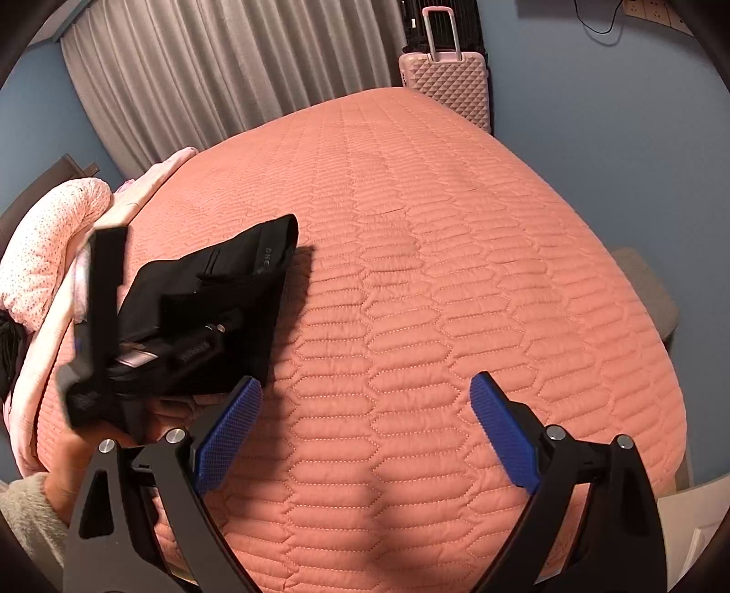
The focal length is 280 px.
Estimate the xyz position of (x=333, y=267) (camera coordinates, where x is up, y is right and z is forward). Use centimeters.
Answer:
(3.5, -3.9, 32.9)

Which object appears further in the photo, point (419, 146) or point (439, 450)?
point (419, 146)

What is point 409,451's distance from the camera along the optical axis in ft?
0.63

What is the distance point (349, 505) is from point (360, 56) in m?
1.95

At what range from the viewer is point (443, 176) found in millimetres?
417

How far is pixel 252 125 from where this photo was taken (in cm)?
149.1

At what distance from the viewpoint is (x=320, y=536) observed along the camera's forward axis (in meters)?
0.15

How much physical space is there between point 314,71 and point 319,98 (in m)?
0.20

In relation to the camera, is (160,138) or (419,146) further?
(160,138)

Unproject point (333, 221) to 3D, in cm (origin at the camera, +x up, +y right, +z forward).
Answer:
(10.9, -4.8, 39.2)

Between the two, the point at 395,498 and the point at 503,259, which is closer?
the point at 395,498

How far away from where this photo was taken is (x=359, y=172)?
1.590 ft

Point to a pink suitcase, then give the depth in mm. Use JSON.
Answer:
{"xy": [449, 81], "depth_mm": 1109}

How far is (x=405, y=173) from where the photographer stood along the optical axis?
44.7 centimetres

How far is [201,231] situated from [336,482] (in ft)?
1.70

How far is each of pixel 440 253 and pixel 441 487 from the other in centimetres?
23.6

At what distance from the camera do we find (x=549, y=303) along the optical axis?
9.36 inches

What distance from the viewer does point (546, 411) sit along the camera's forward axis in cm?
17.6
